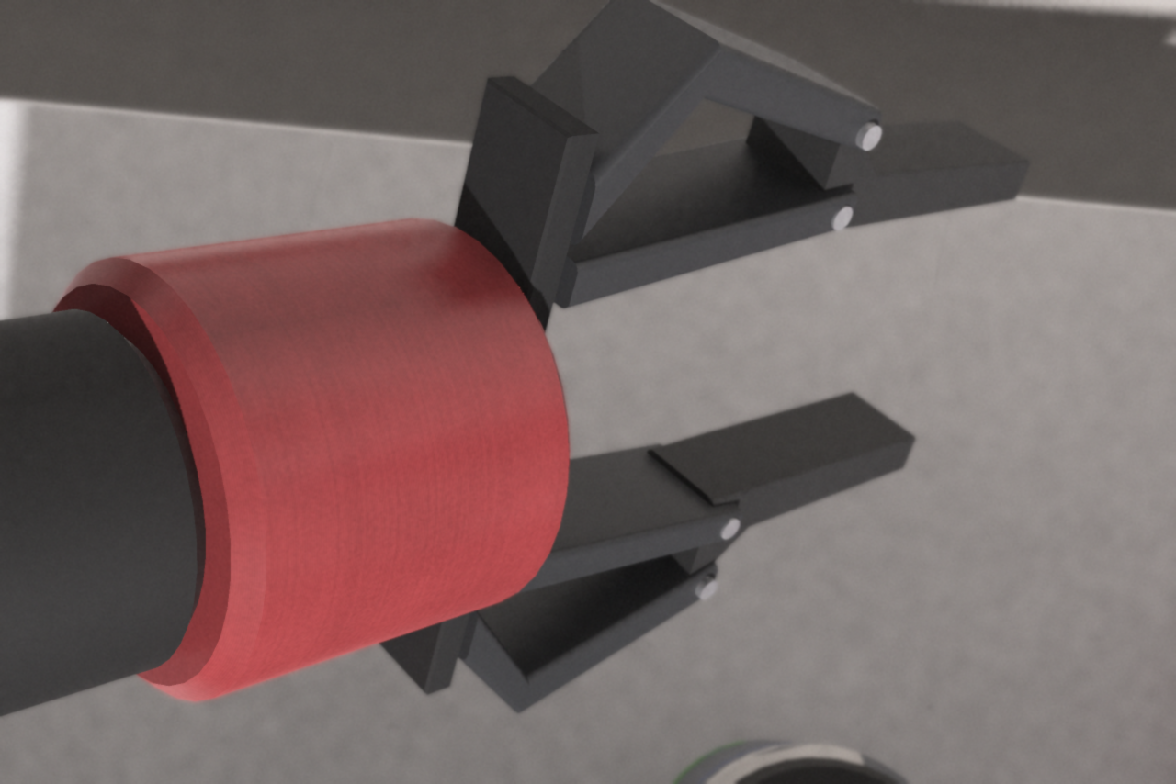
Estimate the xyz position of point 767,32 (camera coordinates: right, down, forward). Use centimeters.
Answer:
(7.9, -15.8, 72.1)

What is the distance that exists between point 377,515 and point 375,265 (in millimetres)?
37

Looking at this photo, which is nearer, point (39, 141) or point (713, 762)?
point (713, 762)

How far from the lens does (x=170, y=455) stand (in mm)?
201

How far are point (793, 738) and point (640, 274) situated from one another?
0.348 metres

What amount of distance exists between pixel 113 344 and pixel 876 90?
24.17 inches

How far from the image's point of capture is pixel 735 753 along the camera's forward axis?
486 mm

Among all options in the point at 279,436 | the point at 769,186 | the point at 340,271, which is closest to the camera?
the point at 279,436

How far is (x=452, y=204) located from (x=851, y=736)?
238 mm

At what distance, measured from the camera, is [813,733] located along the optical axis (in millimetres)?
565

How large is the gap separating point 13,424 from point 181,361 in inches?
0.88

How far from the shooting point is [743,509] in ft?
1.043

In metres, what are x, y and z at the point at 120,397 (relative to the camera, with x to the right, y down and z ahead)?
(-0.057, 0.001, 0.200)

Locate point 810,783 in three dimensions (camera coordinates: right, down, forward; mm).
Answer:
(57, 100, 419)

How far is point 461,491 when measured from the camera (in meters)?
0.223

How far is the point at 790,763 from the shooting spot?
1.382 feet

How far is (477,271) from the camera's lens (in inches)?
9.27

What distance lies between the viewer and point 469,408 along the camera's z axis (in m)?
0.223

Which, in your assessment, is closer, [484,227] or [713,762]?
[484,227]

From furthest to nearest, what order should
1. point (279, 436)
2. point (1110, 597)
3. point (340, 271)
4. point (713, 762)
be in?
point (1110, 597) → point (713, 762) → point (340, 271) → point (279, 436)

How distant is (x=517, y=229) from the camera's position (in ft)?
0.787

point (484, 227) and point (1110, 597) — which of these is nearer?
point (484, 227)
